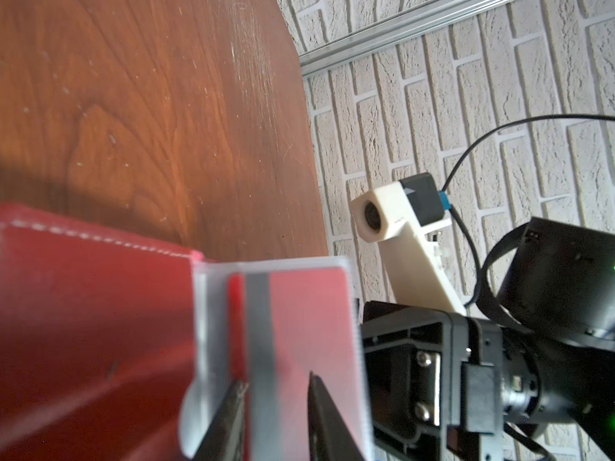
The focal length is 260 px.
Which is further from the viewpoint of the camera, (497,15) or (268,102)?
(497,15)

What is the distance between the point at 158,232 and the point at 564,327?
8.67 inches

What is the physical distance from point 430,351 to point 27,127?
17.0 cm

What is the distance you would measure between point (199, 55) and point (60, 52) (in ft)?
0.322

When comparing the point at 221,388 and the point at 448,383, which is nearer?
the point at 221,388

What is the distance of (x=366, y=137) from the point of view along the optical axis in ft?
1.918

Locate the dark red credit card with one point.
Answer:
[299, 319]

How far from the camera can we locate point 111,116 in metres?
0.091

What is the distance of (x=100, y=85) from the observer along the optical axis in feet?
0.290

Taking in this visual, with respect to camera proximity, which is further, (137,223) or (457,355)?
(457,355)

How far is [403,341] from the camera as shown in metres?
0.133

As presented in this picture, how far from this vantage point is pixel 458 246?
1.804 feet

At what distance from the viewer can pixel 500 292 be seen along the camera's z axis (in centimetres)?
19.4

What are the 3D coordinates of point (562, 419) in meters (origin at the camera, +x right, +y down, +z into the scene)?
(0.153, 0.108, 0.174)

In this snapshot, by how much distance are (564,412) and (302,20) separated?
0.588m

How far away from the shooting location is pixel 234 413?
0.230 ft

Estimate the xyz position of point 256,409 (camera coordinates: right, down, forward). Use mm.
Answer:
(-20, 65, 99)

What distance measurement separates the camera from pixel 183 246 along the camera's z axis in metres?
0.118
